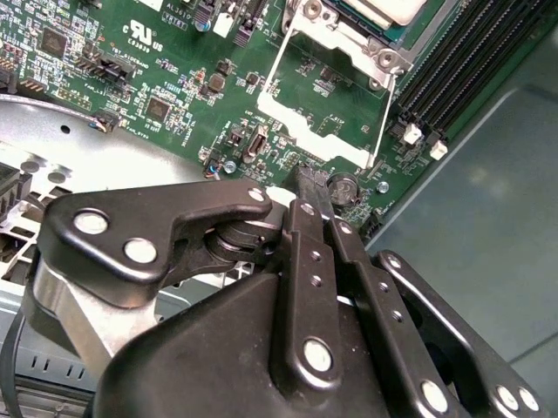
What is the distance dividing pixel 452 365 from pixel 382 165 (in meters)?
0.145

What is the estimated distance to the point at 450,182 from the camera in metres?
0.203

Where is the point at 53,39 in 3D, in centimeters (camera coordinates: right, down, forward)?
(-11.5, -8.6, 17.5)

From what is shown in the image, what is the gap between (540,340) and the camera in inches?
4.98

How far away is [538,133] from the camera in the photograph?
163 mm

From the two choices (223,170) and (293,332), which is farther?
(223,170)

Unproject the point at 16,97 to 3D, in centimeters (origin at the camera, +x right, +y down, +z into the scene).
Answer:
(-14.6, -6.1, 19.0)

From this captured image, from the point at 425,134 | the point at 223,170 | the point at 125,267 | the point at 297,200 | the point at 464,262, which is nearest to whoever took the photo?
the point at 125,267

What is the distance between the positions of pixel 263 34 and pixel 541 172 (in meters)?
0.148

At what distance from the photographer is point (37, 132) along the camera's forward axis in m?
0.216

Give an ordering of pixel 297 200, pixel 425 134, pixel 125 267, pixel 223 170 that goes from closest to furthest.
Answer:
pixel 125 267
pixel 297 200
pixel 425 134
pixel 223 170

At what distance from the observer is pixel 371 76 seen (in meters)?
0.176

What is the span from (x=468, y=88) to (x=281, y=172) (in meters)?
0.118

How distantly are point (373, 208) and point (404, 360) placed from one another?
175mm

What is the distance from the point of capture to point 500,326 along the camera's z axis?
0.466 ft

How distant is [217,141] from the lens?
0.686 feet

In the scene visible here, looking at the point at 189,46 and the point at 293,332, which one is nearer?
the point at 293,332

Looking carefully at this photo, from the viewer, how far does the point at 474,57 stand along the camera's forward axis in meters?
0.182

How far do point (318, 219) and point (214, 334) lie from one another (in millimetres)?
68

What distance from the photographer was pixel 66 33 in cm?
17.3

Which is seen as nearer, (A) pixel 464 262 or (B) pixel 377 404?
(B) pixel 377 404

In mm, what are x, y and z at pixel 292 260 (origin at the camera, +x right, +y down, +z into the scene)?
(4, 14, 88)

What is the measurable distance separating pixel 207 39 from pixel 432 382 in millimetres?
177
